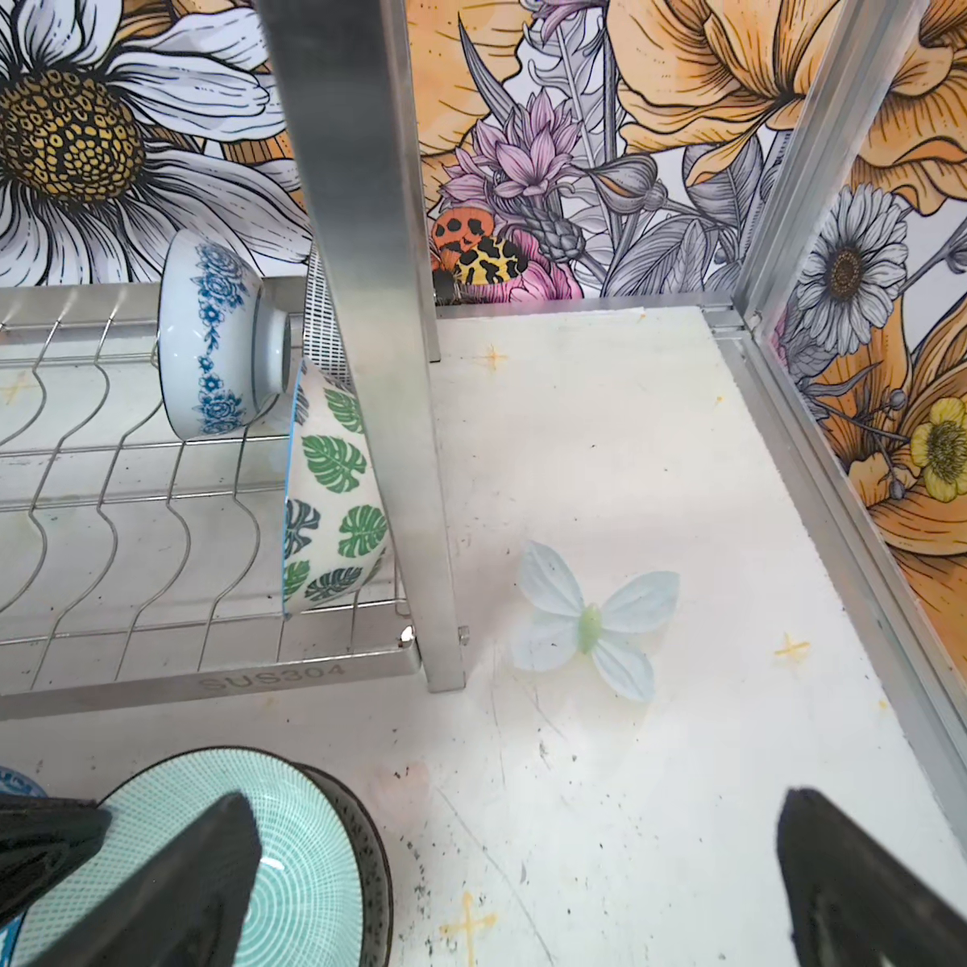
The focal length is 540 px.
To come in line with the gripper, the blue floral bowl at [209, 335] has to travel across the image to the right.
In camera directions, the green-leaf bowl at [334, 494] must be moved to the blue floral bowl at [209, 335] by 9.1 centimeters to the left, 8.3 centimeters up and 6.5 centimeters forward.
